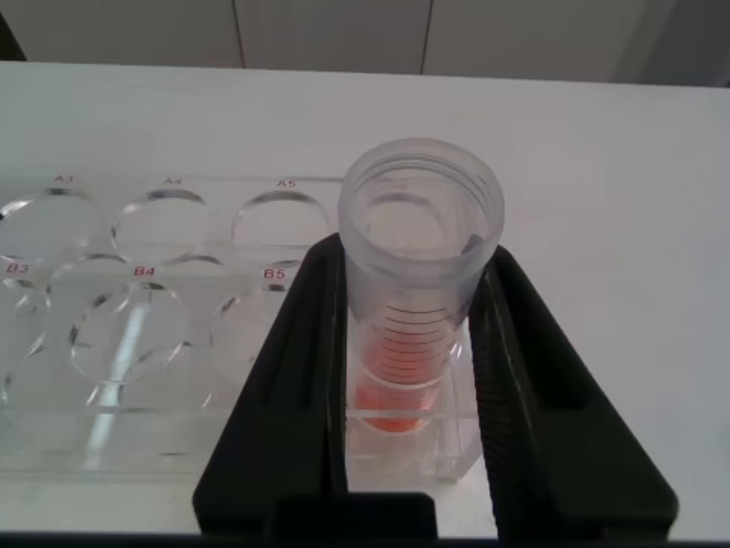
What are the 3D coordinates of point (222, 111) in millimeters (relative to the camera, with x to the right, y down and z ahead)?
(-81, -92, 277)

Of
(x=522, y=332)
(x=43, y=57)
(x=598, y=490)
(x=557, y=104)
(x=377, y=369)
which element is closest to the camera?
(x=598, y=490)

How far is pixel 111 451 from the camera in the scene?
171mm

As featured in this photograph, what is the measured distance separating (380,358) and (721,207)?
0.23 meters

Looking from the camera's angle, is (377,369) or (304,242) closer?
(377,369)

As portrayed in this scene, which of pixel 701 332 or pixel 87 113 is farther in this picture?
pixel 87 113

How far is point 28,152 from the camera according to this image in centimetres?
25.7

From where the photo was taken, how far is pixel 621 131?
283mm

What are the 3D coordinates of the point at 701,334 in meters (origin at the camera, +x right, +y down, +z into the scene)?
(0.143, 0.025, 0.210)

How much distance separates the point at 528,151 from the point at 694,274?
0.10 meters

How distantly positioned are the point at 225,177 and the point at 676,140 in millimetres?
252

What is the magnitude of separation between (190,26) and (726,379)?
106.1 cm

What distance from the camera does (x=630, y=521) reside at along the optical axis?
0.205 feet

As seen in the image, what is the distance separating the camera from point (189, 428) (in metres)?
0.17

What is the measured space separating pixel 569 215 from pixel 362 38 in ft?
2.94

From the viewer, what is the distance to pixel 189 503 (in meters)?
0.16

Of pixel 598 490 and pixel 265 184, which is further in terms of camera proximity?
pixel 265 184

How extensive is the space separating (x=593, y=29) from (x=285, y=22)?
22.93 inches

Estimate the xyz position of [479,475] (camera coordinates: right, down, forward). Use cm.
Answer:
(4.0, 7.0, 17.2)

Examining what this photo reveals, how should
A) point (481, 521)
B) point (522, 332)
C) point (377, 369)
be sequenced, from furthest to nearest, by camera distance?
point (481, 521), point (377, 369), point (522, 332)

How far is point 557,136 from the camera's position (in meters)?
0.28

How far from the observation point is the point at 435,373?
130mm

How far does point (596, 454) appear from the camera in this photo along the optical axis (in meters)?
0.07
